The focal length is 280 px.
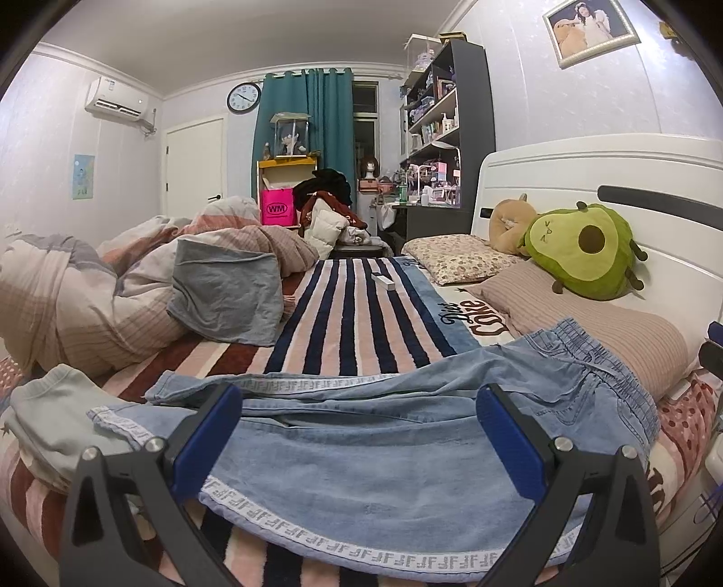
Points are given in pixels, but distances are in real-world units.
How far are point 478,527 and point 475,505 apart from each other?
2.9 centimetres

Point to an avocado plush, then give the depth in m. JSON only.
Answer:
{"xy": [583, 253], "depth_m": 0.558}

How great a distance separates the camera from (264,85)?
229.9 centimetres

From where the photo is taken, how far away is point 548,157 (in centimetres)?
82.9

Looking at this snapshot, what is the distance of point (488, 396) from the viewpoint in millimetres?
101

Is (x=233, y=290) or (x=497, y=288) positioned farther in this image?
(x=497, y=288)

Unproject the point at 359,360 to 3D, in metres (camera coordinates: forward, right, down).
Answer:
(0.523, -0.001, 0.108)

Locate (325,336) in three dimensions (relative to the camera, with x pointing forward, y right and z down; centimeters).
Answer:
(62.3, -7.8, 7.3)

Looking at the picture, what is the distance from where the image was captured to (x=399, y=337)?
0.616m

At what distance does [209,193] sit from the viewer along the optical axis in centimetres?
275.6

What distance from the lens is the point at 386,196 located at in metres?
2.773

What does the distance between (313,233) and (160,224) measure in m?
1.442

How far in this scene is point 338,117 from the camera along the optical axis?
253.7 centimetres

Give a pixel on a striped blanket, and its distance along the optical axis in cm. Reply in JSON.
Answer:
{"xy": [353, 316], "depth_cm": 73.1}

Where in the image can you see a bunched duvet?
[113, 280]

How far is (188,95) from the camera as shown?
2.226 meters

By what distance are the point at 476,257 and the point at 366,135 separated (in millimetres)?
2551

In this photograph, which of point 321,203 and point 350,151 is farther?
point 350,151

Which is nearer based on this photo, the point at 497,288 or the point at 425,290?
the point at 497,288

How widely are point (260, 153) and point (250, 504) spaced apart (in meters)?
3.140
